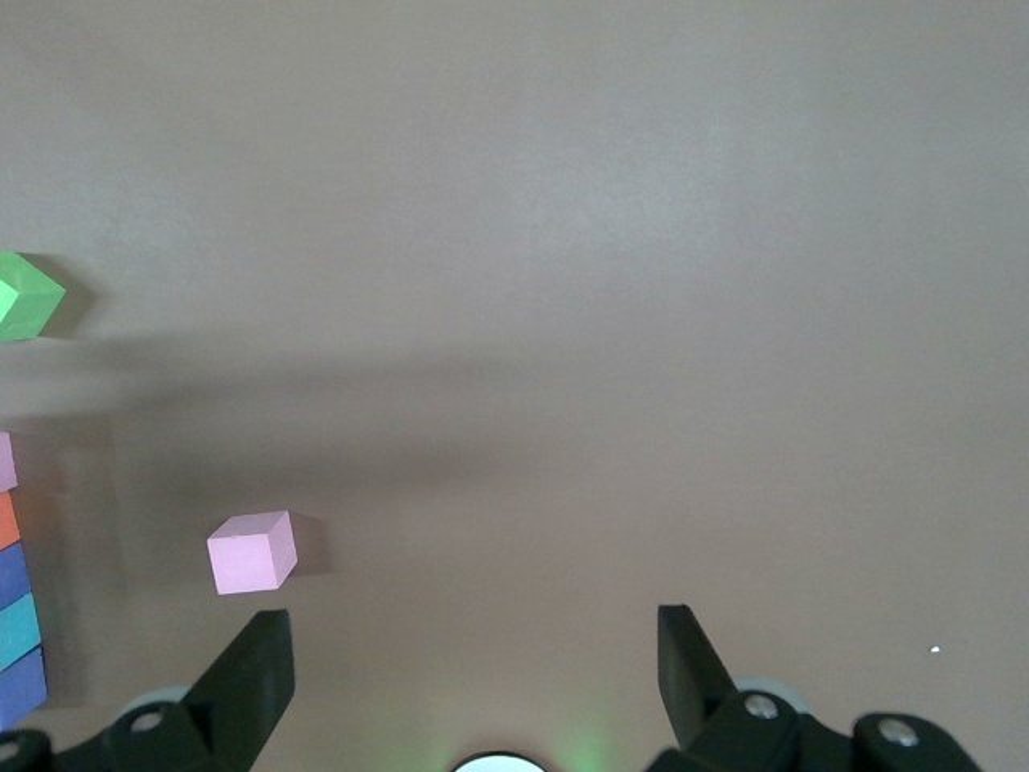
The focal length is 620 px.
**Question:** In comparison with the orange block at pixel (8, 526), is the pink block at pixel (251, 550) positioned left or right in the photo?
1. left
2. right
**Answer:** 2.

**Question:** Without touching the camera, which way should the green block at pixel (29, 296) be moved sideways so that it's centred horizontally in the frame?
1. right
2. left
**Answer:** 1.

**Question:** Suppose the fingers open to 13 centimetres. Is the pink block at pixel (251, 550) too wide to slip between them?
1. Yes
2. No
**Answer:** 2.

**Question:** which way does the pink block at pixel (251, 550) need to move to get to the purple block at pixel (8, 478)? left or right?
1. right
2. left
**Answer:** 2.

